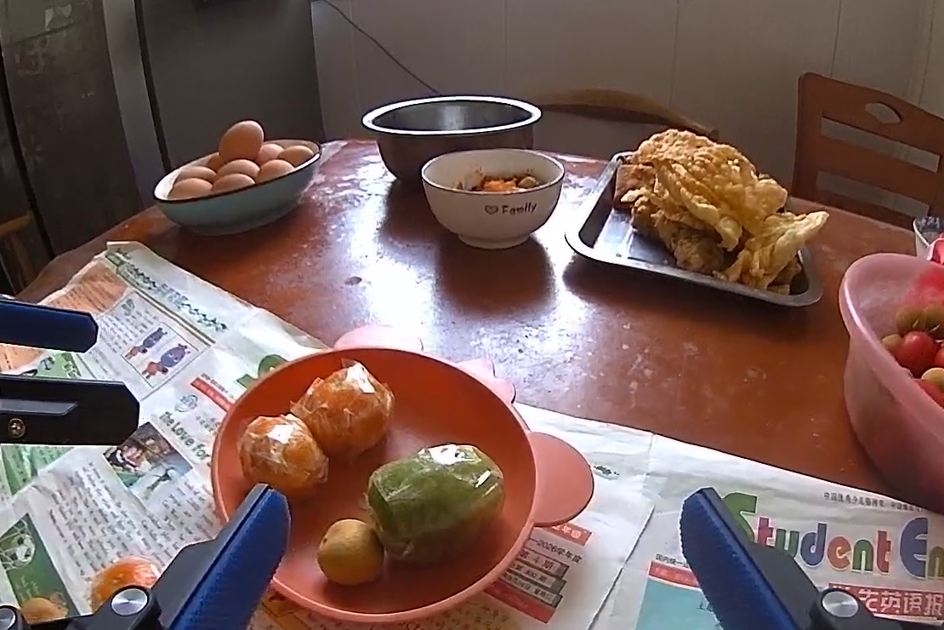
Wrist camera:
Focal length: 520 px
**Work out which of the white bowl @ (487, 220) and the orange plate is closer to the camera. Use a full sentence.**
Of the white bowl @ (487, 220) and the orange plate, the lower depth value goes to the orange plate.

**What's the minimum gripper opening that fits around the white bowl @ (487, 220), in inches? Use a full sentence.**
The estimated width of the white bowl @ (487, 220) is 3.9 in.

**The white bowl @ (487, 220) and the orange plate @ (445, 403): distance, in inches? Use a full sentence.**
The estimated distance from the orange plate @ (445, 403) to the white bowl @ (487, 220) is 6.8 in.

